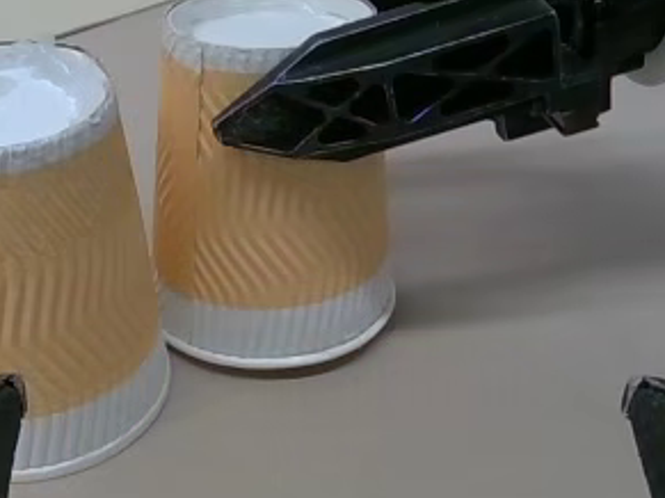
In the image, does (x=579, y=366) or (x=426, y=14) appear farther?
(x=579, y=366)

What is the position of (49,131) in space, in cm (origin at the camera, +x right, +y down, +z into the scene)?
(-5.8, -2.4, 18.5)

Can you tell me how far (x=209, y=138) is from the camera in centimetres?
22.6

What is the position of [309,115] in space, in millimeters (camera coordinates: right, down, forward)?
(-6, -31, 216)

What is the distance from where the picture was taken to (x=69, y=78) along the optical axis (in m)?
0.202

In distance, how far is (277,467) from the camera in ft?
0.734

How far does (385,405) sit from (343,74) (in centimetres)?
9.0

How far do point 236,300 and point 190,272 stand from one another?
0.015m

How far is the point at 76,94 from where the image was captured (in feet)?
0.649

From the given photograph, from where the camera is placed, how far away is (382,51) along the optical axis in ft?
0.687

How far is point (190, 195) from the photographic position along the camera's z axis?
9.27 inches

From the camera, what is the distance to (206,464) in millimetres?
221

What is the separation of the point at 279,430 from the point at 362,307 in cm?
4.7

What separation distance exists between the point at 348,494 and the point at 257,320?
57mm

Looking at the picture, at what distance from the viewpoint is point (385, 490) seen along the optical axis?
0.724ft

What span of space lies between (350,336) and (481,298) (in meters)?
0.050

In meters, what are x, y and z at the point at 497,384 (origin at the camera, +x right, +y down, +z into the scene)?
(0.046, 0.038, 0.255)

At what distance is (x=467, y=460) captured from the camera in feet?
0.758

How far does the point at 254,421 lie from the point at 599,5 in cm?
13.1

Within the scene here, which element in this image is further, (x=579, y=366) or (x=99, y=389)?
(x=579, y=366)
